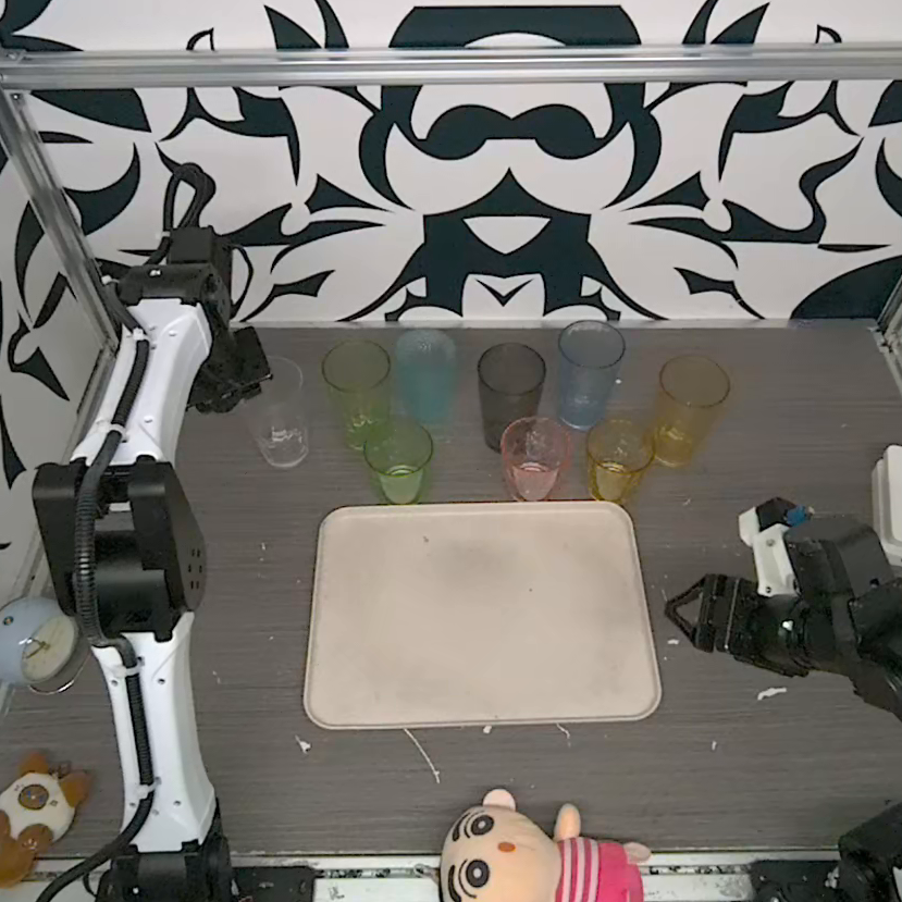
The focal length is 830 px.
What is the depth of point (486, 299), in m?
1.26
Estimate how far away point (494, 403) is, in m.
1.03
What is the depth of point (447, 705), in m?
0.88
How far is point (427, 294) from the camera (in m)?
1.25
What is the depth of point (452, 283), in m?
1.24
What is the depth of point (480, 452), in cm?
109.4
